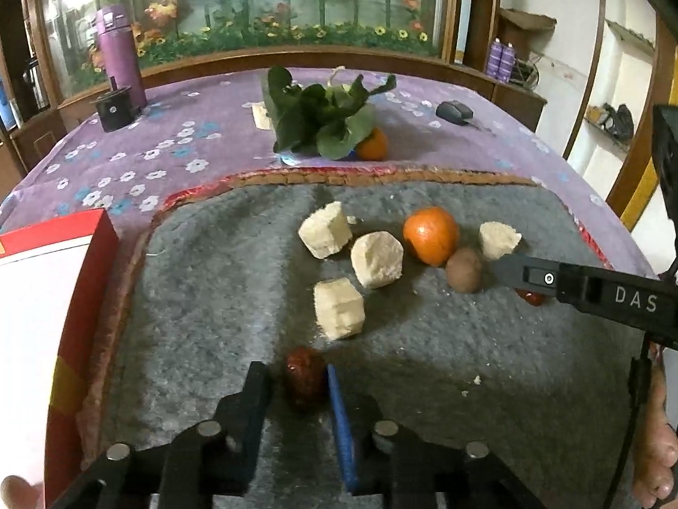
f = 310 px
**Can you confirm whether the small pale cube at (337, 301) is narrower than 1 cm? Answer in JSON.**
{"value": false}

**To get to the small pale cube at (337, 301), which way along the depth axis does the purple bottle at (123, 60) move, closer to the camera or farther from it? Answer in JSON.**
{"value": "closer"}

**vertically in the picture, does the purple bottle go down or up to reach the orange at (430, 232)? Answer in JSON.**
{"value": "down"}

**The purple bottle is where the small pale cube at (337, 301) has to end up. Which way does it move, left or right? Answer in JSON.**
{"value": "left"}

